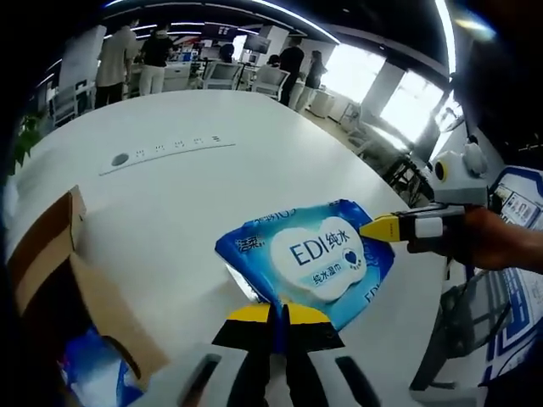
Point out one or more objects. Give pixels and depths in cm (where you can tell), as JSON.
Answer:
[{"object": "grey strip", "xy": [161, 154], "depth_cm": 26.0}, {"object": "white table", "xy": [170, 203], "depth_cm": 20.7}, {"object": "open cardboard shoe box", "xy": [64, 271]}]

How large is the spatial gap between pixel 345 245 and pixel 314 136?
49.3 centimetres

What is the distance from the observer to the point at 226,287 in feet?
0.56

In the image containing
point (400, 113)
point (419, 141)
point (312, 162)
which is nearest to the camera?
point (312, 162)

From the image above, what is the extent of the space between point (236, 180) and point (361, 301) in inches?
9.58

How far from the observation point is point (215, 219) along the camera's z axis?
8.57 inches

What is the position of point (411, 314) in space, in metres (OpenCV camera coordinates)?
(0.229, 0.164, 0.214)

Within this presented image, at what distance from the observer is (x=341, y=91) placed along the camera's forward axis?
3219mm

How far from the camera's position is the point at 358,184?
1.382 feet

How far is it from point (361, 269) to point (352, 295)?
0.03 m

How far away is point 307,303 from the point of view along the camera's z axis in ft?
0.37

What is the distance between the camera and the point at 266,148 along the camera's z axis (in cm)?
37.8

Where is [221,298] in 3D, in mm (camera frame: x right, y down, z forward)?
(-59, 78, 160)

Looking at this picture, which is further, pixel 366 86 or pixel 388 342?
pixel 366 86

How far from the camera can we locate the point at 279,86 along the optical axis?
206.9cm

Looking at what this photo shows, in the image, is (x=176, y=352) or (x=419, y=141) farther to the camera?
(x=419, y=141)

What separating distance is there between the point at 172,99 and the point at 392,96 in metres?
4.21

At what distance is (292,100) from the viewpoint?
2669mm
